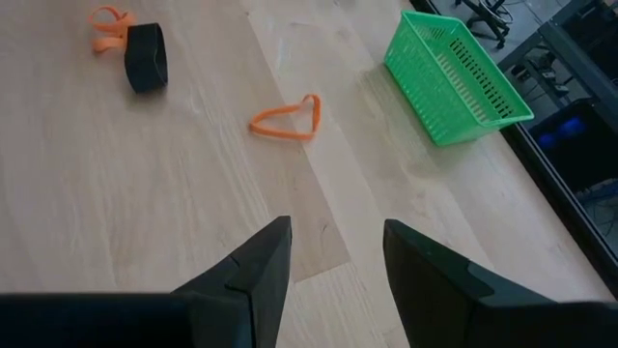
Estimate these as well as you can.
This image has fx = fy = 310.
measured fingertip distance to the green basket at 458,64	0.37 meters.
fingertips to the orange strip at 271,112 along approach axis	0.16 meters.
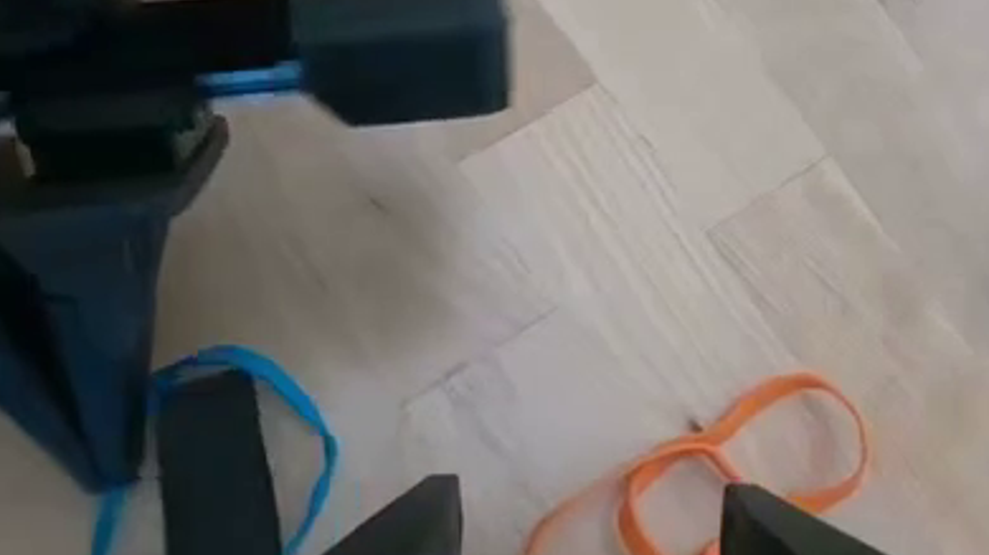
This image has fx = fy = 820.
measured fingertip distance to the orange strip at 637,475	0.10 meters.
